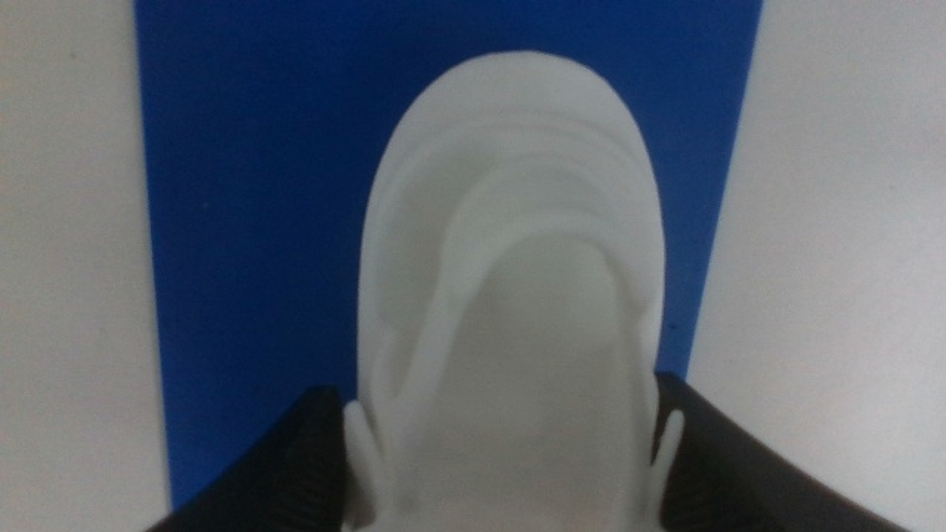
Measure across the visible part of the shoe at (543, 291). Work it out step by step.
True size ≈ 5.5 cm
Edge pixels: (359, 291), (662, 291)
Size in pixels = 662 - 359 = 303 px
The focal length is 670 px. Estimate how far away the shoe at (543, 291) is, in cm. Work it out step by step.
Distance from the camera = focal length * true size / size in pixels = 670 * 5.5 / 303 = 12.2 cm
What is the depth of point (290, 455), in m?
0.091
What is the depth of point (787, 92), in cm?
11.3
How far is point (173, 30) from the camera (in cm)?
10.5
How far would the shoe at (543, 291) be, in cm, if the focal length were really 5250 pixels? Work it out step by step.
Distance from the camera = focal length * true size / size in pixels = 5250 * 5.5 / 303 = 95.3 cm
